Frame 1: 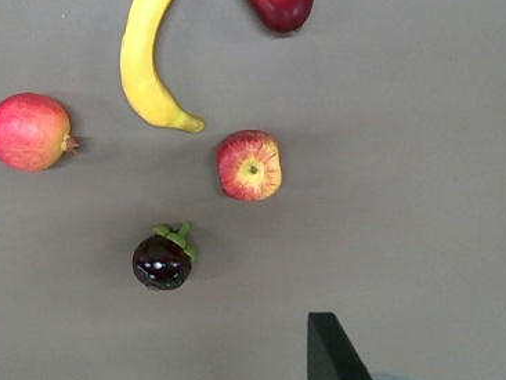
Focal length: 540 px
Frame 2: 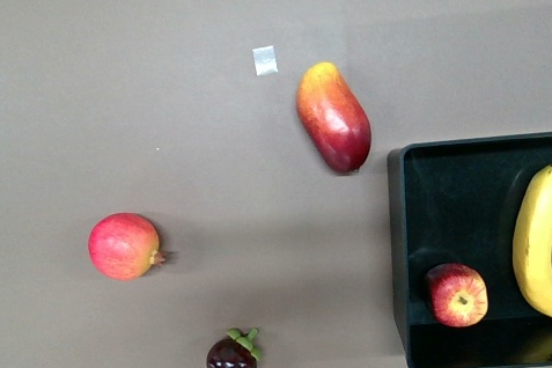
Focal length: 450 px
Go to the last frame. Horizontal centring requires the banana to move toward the left.
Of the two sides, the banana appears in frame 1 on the left.
